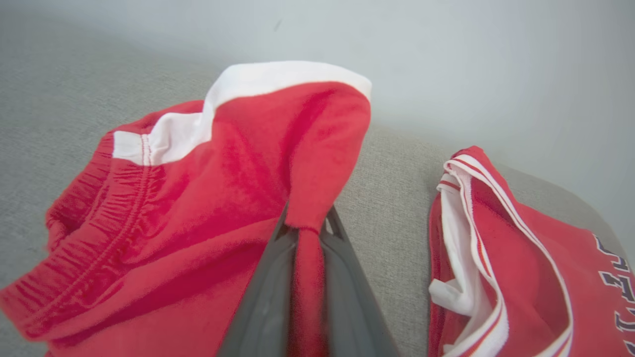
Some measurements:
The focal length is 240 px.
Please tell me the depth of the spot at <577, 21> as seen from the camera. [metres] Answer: Around 0.242 metres.
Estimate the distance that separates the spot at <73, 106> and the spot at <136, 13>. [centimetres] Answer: Around 28.2 centimetres.
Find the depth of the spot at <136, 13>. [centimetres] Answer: Around 36.2 centimetres.
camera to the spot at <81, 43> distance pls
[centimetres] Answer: Around 25.0 centimetres.
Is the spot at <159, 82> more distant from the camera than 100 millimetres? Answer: Yes.
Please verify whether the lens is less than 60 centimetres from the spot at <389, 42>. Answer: Yes.
